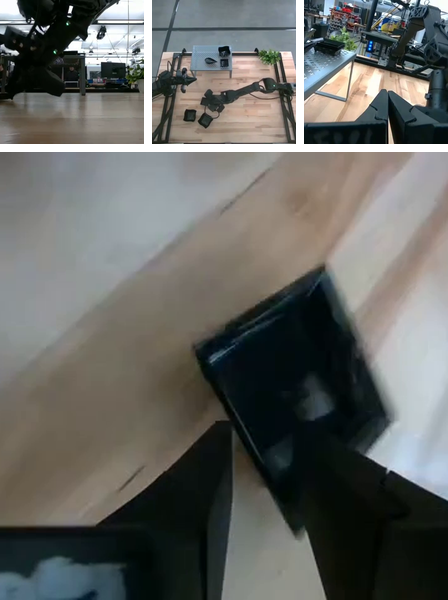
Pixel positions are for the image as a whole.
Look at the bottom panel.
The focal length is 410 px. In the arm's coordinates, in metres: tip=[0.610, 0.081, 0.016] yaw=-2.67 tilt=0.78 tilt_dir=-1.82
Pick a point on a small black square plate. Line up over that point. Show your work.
Small black square plate: pixel (304, 382)
Where the gripper would land: (256, 446)
Gap right in the picture ~ 0.017 m
Gap up in the picture ~ 0.020 m
Picture right, in the arm's axes = (cos(yaw), sin(yaw)) = (cos(-2.67), sin(-2.67)) = (-0.891, -0.454)
Picture up, in the arm's axes = (-sin(yaw), cos(yaw)) = (0.454, -0.891)
Move = gap right * picture right + gap up * picture up = 0.017 * (-0.891, -0.454) + 0.020 * (0.454, -0.891) = (-0.006, -0.026) m
New position = tip + move = (0.610, 0.081) + (-0.006, -0.026) = (0.604, 0.055) m
Distance to move = sqrt((-0.006)**2 + (-0.026)**2) = 0.027 m
Lined up before moving (within 0.02 m)? 0.027 >= 0.02, so no
